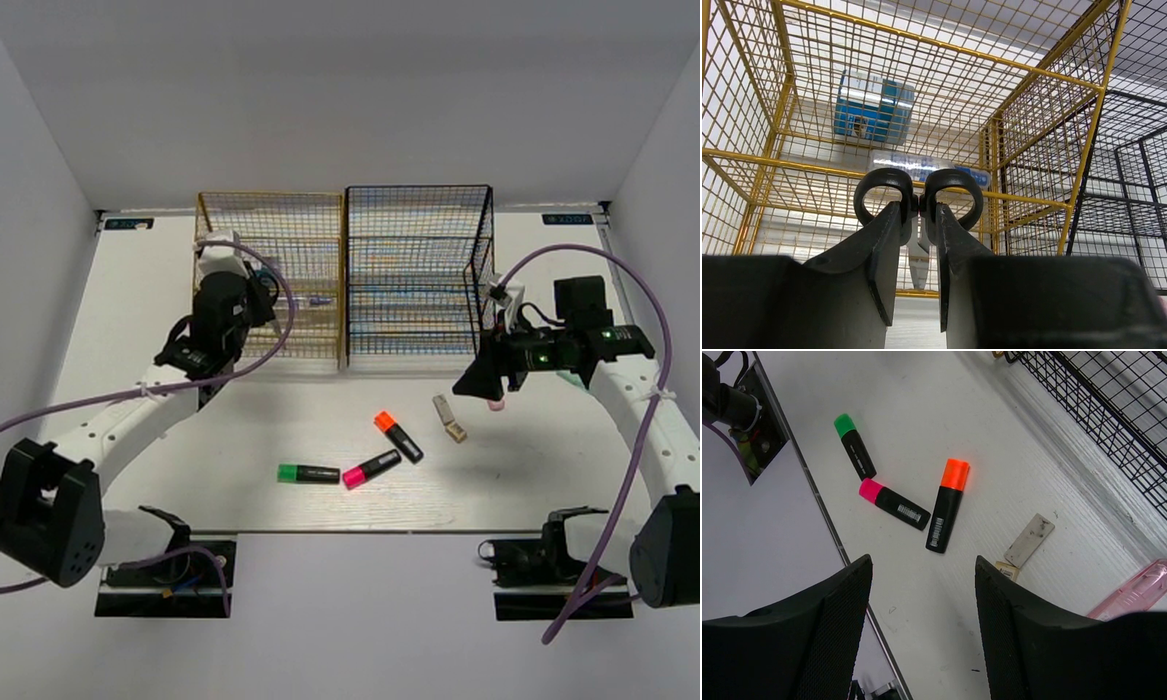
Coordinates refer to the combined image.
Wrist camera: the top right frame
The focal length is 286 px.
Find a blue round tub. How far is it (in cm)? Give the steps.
Location: (875, 112)
Opposite edges: (836, 101), (911, 116)
Size in pixels = √((911 - 836)² + (116 - 101)²) = 76 px
Real size ≈ 7.4 cm
Depth = focal length · real size / size in pixels = 286 · 7.4 / 76 = 27.8 cm
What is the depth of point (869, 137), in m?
0.313
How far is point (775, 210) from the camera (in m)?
0.299
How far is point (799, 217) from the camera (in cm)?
30.4
